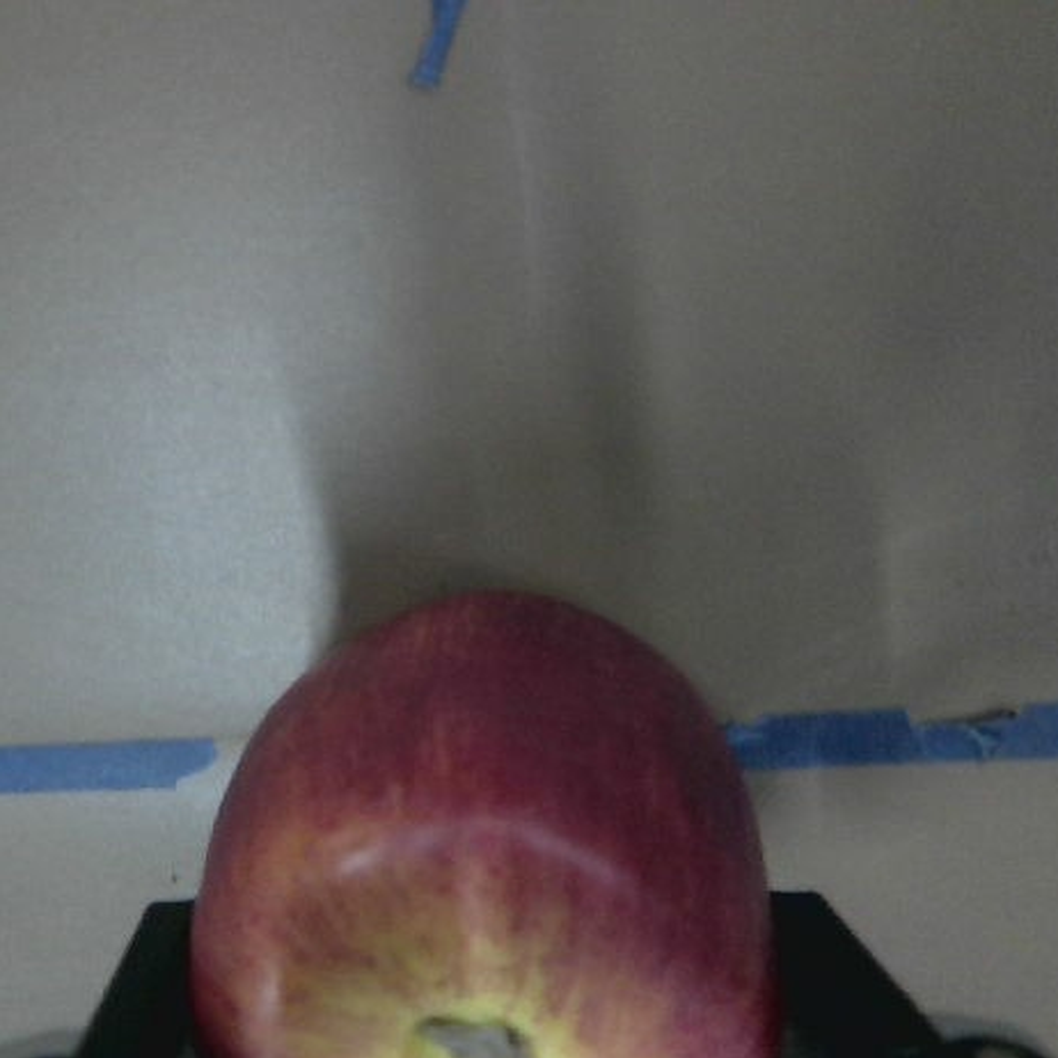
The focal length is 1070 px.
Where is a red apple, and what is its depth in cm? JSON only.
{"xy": [484, 887], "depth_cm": 13.6}
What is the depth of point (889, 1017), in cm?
11.4
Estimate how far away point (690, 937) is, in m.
0.137
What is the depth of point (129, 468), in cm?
16.7
